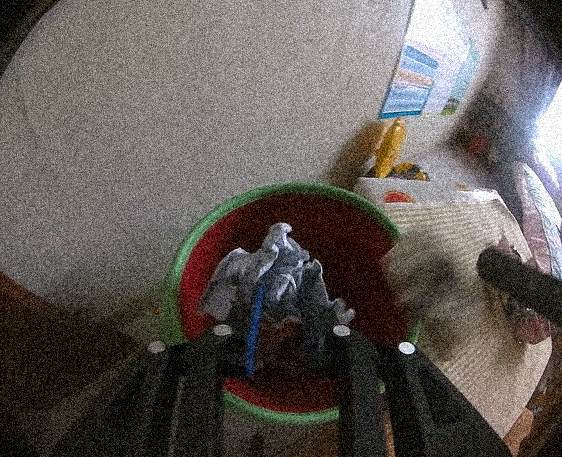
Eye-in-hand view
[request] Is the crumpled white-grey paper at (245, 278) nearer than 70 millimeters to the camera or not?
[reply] No.
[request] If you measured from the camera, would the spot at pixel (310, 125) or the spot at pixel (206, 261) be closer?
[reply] The spot at pixel (206, 261).
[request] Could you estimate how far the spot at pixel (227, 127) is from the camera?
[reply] 328 millimeters.
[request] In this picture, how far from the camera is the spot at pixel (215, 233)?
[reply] 222 millimeters.
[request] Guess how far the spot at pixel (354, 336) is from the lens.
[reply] 72 millimeters.
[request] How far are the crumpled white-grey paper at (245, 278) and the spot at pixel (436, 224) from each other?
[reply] 301 millimeters.
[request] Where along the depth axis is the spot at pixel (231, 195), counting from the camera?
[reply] 467 millimeters.
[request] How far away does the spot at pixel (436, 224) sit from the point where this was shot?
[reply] 270 millimeters.
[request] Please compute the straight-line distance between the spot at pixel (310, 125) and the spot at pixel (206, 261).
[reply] 379 millimeters.
